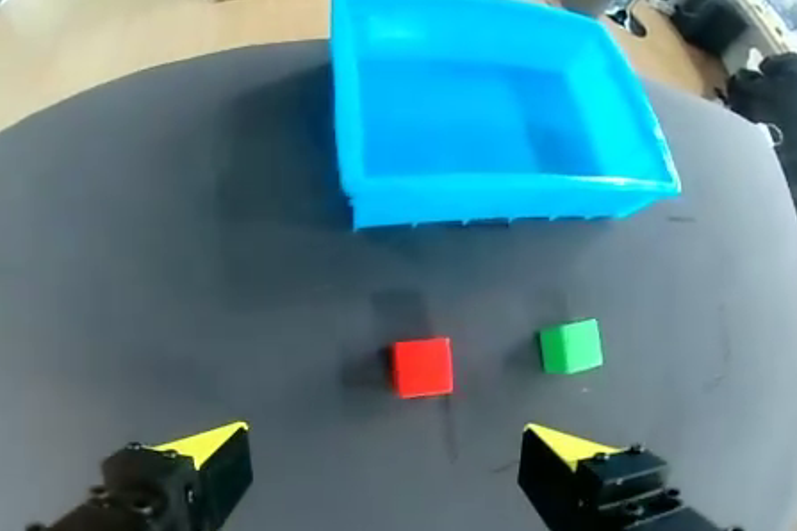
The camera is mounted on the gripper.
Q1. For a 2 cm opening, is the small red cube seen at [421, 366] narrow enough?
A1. Nope.

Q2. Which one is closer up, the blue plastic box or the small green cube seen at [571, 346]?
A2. The small green cube.

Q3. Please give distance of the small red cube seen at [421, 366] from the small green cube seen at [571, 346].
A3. Approximately 9.4 cm.

